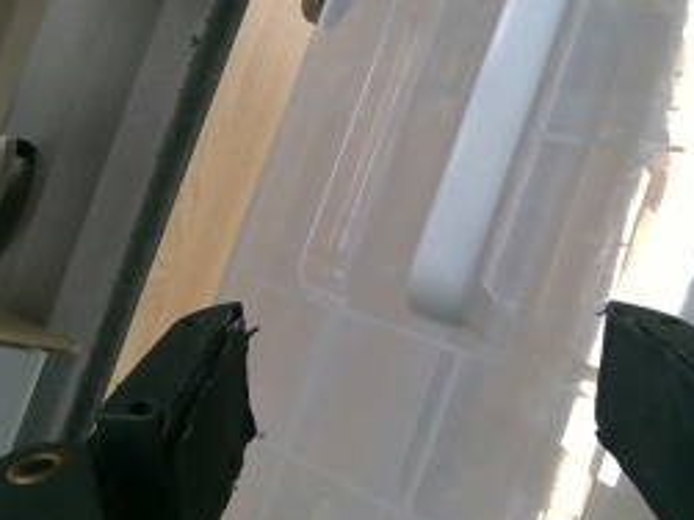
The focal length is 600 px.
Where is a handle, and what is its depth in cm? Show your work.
Location: (474, 172)
Edges: (460, 134), (515, 152)
Size in the image = sqrt((515 - 460)^2 + (152 - 134)^2) = 58 px
Real size: about 1.1 cm
Depth = focal length * real size / size in the image = 600 * 1.1 / 58 = 11.4 cm
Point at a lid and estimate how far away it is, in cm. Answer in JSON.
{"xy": [637, 186], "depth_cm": 28.5}
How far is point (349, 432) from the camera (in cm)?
34.6
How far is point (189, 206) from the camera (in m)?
0.486
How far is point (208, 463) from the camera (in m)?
0.083
